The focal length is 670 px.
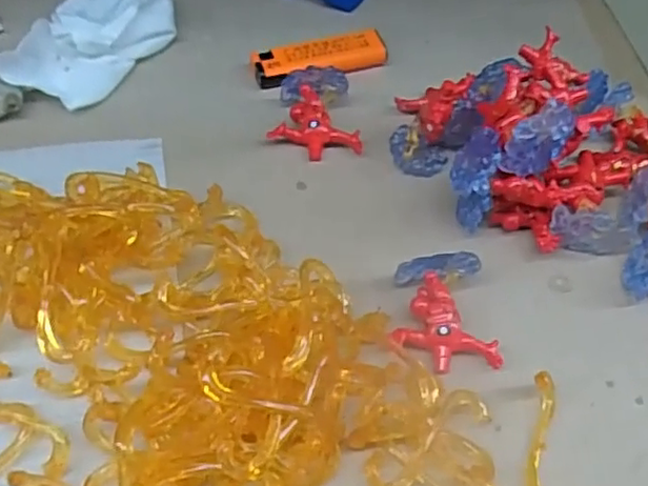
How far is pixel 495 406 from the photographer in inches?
11.11

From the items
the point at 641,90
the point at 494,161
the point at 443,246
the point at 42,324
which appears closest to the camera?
the point at 42,324

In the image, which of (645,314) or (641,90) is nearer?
(645,314)

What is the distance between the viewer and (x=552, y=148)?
30.3cm

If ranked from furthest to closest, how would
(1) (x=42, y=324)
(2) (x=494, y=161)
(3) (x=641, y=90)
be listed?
(3) (x=641, y=90) > (2) (x=494, y=161) > (1) (x=42, y=324)

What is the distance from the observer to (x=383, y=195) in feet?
1.152

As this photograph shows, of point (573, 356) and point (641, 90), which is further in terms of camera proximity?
point (641, 90)

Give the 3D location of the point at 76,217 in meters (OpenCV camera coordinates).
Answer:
(-0.108, -0.011, 0.296)

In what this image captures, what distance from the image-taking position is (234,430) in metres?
0.233

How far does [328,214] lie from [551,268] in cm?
11.4

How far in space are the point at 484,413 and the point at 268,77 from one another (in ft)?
0.746

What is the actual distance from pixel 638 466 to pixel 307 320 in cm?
14.6

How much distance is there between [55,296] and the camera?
0.274m

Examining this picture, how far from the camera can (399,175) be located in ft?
1.171

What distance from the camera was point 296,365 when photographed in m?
0.257

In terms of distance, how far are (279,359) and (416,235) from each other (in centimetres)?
11.5

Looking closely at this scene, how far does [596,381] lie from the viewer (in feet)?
0.944

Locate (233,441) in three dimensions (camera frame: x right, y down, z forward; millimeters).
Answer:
(-32, 69, 233)

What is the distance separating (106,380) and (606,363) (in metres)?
0.213

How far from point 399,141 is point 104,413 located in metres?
0.206

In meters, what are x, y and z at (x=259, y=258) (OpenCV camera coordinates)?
(-0.029, 0.007, 0.305)

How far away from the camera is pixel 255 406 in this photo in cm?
23.9

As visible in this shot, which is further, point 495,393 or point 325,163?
point 325,163
